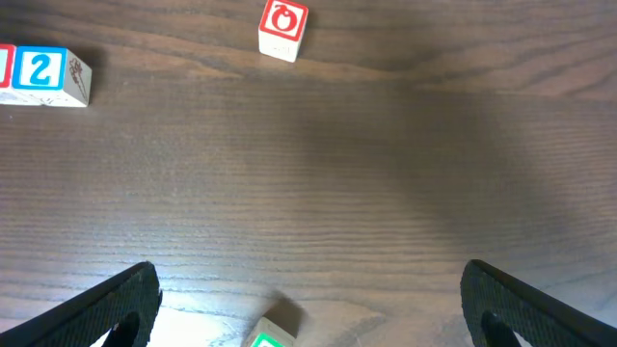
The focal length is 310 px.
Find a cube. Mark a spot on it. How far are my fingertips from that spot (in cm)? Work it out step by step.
Where the fingertips would meet: pixel (304, 287), depth ≈ 9.5 cm
Cube: pixel (281, 19), depth ≈ 22.1 cm
Ahead = object depth - fingertip depth = 22.1 - 9.5 = 12.6 cm
Right of the fingertips ≈ -1.7 cm
Down from the fingertips ≈ -14.3 cm
Straight-line distance = √(ahead² + right² + down²) = √(12.6² + (-1.7)² + (-14.3)²) = 19.1 cm
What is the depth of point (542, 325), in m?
0.062
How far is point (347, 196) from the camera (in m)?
0.239
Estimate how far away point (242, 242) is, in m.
0.225
